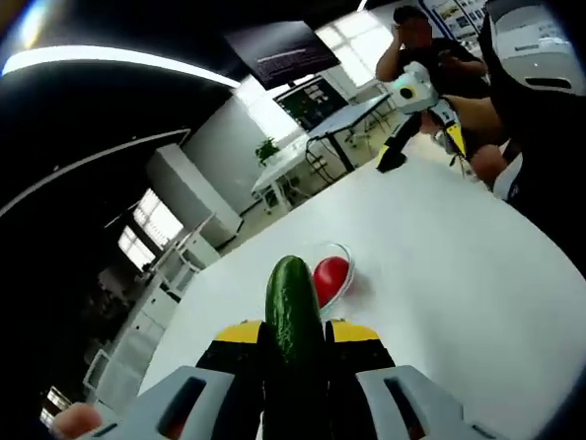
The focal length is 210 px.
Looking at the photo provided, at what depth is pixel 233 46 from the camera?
0.54 meters

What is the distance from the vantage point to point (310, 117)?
81.7cm

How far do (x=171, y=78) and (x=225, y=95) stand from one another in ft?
5.70

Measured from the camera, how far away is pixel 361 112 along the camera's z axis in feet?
2.17

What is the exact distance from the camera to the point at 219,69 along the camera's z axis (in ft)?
9.78

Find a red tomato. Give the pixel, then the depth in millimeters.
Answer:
(331, 274), 300 millimeters

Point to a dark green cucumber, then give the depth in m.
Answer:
(293, 309), 0.100 m

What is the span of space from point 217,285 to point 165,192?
3796 mm

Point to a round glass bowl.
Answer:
(347, 256)

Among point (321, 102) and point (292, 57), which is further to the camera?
point (321, 102)

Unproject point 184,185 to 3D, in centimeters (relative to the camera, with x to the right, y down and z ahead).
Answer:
(-206.0, -64.3, 354.8)

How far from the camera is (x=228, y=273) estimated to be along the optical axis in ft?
2.51

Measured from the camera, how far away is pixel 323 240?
521 mm

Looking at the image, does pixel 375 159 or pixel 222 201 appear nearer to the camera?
pixel 375 159

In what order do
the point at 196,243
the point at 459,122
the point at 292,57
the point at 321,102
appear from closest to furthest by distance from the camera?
1. the point at 459,122
2. the point at 292,57
3. the point at 321,102
4. the point at 196,243

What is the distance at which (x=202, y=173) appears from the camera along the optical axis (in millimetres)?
4634

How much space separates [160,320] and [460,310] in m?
2.51

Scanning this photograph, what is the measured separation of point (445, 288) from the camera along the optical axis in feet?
0.70

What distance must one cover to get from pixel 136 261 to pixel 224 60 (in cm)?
463.4

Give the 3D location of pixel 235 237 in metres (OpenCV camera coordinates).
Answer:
(-1.141, 0.342, 3.999)

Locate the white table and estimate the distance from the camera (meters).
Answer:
[446, 284], 0.216 meters
